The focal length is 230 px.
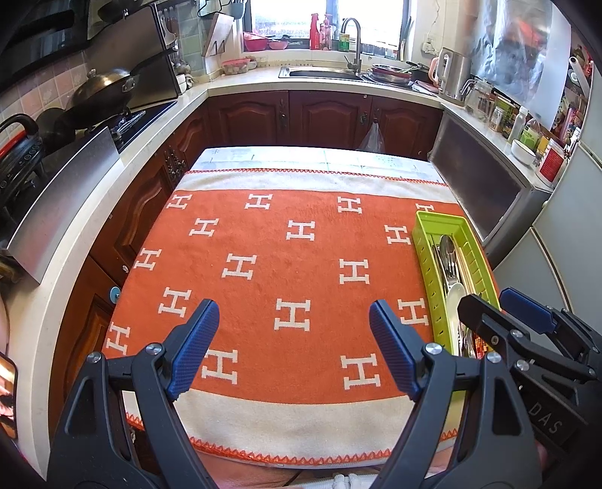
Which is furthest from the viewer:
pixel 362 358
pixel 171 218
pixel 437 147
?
pixel 437 147

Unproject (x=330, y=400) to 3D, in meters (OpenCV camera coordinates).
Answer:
(0.042, 0.194, 0.223)

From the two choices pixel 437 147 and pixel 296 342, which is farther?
pixel 437 147

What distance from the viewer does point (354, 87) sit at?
0.83 metres

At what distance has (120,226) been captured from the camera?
0.40 meters

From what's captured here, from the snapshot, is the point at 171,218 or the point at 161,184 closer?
the point at 171,218

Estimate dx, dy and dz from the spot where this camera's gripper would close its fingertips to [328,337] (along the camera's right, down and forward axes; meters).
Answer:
(0.043, 0.095, 0.148)

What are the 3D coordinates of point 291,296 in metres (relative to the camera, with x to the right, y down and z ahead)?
(-0.006, 0.084, 0.317)

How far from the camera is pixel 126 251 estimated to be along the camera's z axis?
1.397ft

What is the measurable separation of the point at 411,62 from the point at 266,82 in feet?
3.23

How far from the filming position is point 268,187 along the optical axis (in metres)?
0.47

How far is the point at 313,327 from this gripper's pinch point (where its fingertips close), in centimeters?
18.0

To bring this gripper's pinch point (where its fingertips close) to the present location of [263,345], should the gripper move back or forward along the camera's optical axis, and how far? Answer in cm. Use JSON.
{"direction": "forward", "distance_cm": 14.0}

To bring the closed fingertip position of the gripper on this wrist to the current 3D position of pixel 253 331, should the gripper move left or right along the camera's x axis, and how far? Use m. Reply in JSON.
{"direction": "left", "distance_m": 0.055}

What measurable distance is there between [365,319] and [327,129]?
922 mm

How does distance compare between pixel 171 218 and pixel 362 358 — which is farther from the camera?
pixel 171 218

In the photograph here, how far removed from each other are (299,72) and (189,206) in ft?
3.42

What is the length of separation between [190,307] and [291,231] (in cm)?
20.7

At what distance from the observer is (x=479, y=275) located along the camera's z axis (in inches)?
11.73

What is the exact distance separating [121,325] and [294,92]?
0.98m

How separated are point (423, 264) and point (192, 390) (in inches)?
15.12

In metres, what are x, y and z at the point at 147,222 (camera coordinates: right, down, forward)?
(-0.386, -0.038, 0.517)

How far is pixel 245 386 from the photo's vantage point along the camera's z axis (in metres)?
0.23

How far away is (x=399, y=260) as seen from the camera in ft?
1.17

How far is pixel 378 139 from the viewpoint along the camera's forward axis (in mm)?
989

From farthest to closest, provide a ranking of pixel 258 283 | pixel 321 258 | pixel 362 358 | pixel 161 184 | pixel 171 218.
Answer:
pixel 161 184 > pixel 171 218 > pixel 321 258 > pixel 258 283 > pixel 362 358

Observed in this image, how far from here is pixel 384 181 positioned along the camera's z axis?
1.647ft
